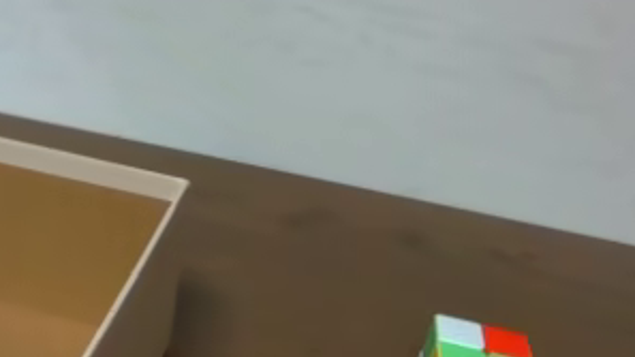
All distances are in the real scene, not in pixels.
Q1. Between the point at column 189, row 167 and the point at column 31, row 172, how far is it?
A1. about 251 mm

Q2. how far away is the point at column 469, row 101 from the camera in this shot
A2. about 578 mm

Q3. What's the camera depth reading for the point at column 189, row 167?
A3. about 584 mm

